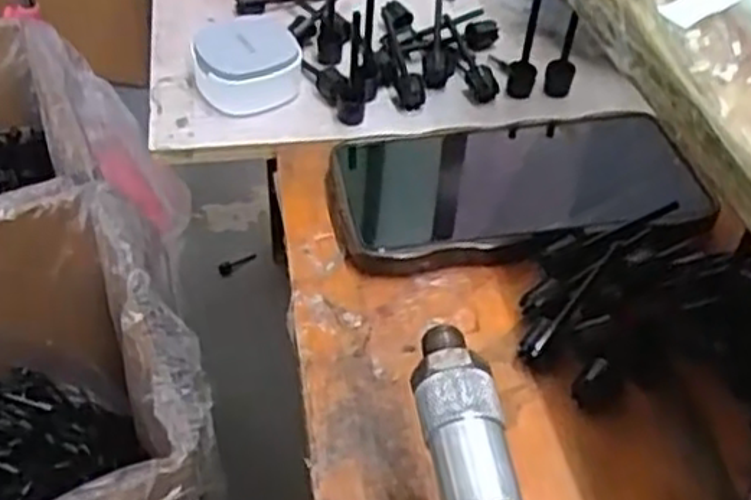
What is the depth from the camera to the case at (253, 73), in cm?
47.3
